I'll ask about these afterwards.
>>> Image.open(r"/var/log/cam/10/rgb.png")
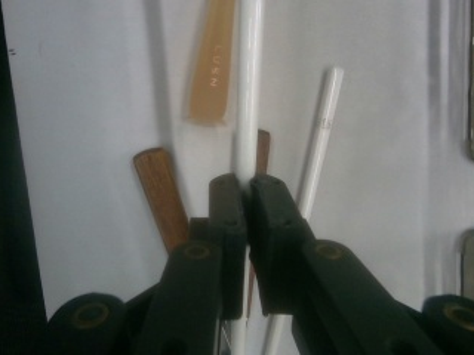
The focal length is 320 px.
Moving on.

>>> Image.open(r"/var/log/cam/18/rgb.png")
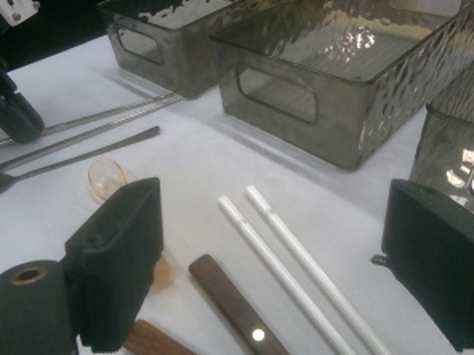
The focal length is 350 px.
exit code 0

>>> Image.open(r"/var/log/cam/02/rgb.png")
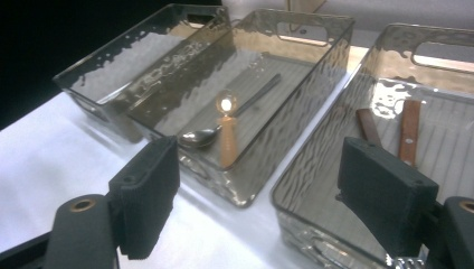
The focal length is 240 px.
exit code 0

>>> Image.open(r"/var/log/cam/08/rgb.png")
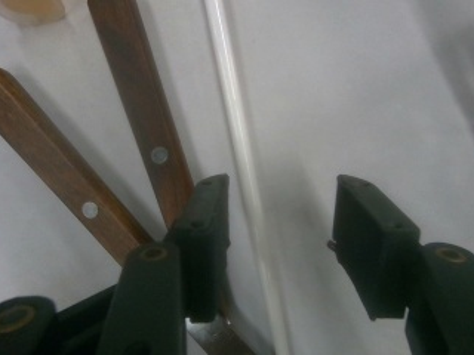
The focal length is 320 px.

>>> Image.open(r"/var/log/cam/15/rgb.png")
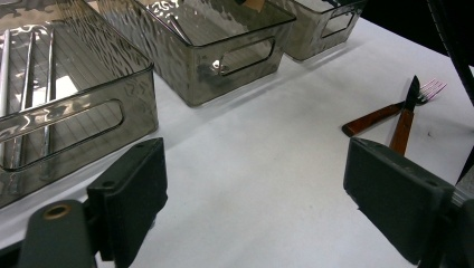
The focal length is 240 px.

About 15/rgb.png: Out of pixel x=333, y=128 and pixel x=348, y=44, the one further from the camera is pixel x=348, y=44.
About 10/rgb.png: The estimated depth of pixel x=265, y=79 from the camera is 171 millimeters.
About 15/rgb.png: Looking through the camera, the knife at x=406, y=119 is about 301 millimeters away.
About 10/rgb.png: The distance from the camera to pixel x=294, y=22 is 171 millimeters.
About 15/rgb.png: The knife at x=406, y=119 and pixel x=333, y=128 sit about 100 millimeters from each other.
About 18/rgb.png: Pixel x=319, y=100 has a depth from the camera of 244 millimeters.
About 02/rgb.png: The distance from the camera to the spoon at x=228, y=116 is 329 millimeters.
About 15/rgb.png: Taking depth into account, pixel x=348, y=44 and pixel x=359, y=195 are 422 millimeters apart.
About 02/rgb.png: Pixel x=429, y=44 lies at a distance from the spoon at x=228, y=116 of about 249 millimeters.
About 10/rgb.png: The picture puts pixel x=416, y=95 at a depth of 190 millimeters.
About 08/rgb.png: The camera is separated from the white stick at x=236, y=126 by 125 millimeters.
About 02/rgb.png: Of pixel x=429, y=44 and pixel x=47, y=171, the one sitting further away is pixel x=47, y=171.
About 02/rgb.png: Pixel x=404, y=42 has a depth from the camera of 284 millimeters.
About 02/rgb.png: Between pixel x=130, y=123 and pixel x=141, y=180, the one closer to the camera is pixel x=141, y=180.
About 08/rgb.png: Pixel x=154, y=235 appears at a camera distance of 127 millimeters.
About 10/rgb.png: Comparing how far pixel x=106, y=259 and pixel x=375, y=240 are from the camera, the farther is pixel x=375, y=240.
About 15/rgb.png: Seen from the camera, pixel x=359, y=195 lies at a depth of 91 millimeters.
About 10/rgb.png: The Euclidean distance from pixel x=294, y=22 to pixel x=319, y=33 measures 15 millimeters.
